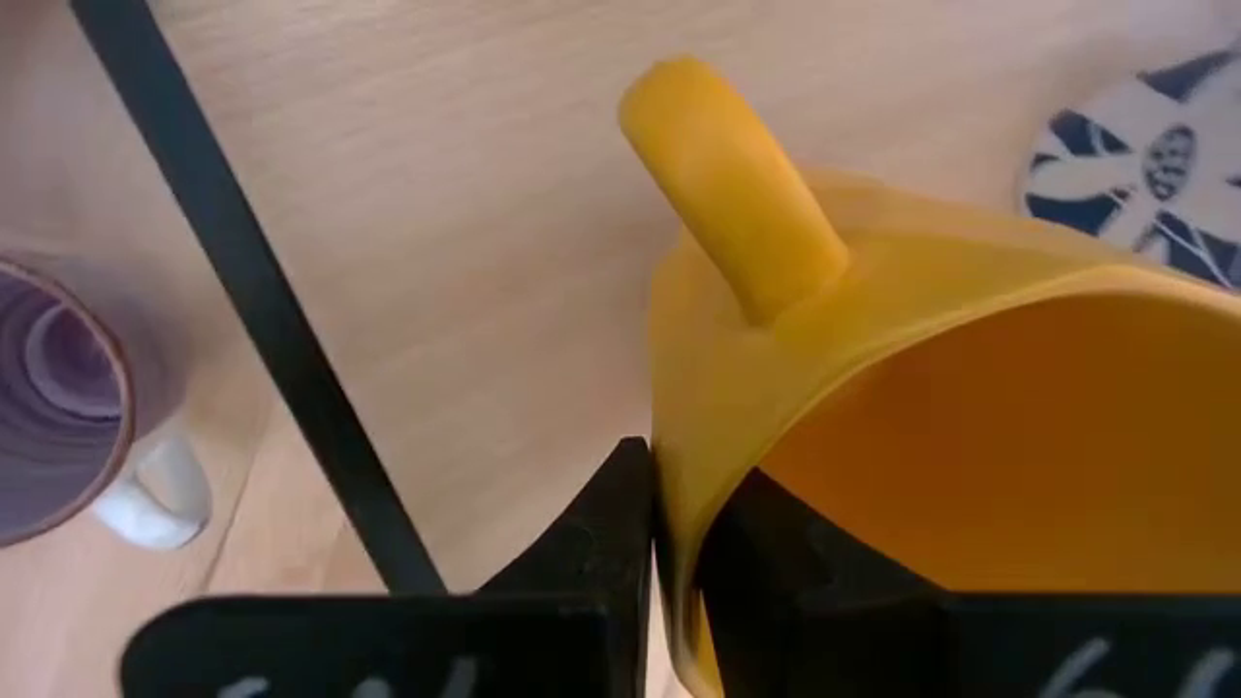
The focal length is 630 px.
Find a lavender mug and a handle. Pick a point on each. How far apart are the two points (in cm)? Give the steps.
Lavender mug: pixel (92, 377), depth ≈ 25.9 cm
Handle: pixel (712, 156), depth ≈ 7.8 cm
Difference across the image ≈ 23.2 cm
Depth difference = 25.9 − 7.8 = 18.1 cm
Distance = √(difference across the image² + depth difference²) = √(23.2² + 18.1²) = 29.4 cm
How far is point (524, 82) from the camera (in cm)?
16.4
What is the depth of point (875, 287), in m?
0.08
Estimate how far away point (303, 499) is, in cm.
29.7
